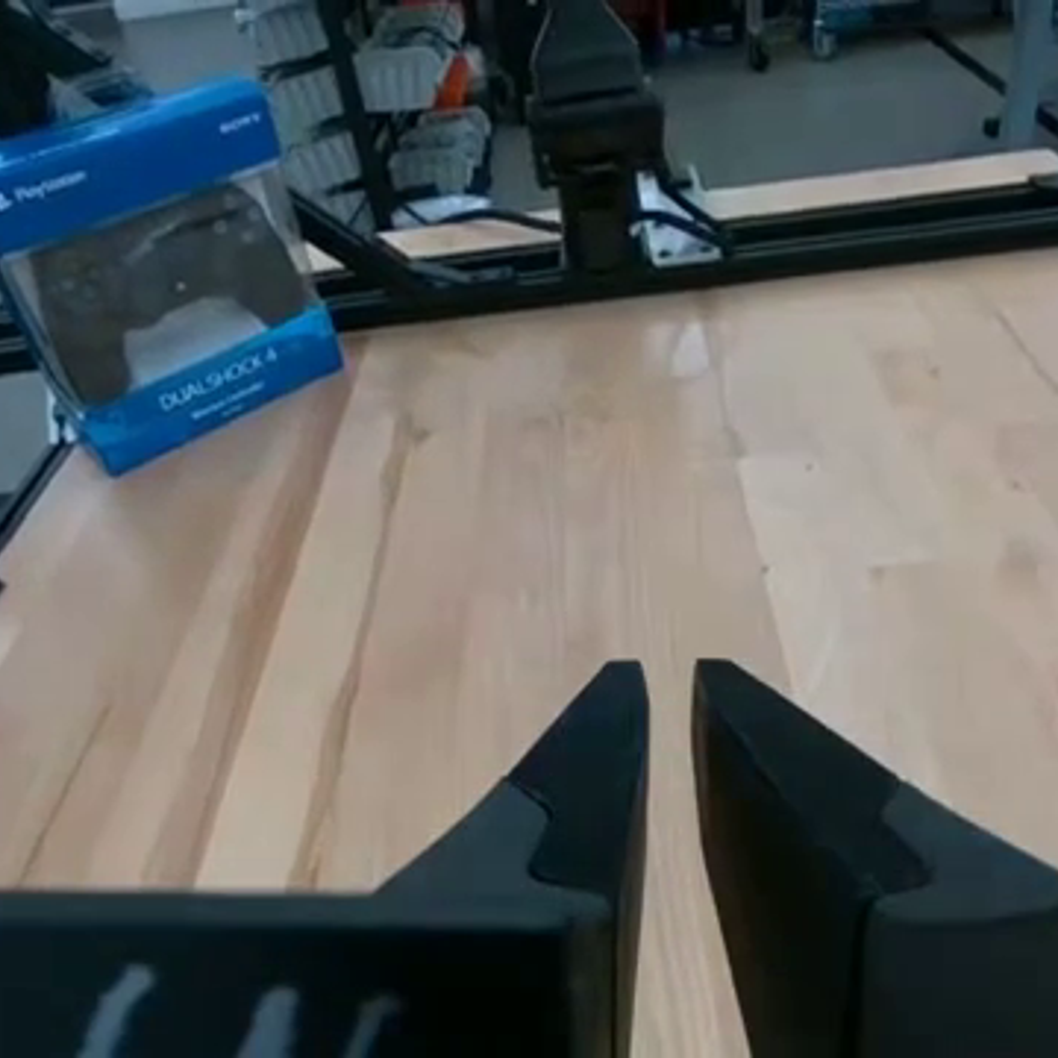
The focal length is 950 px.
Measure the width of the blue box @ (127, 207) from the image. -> 170 mm
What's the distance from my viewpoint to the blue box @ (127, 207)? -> 514 mm
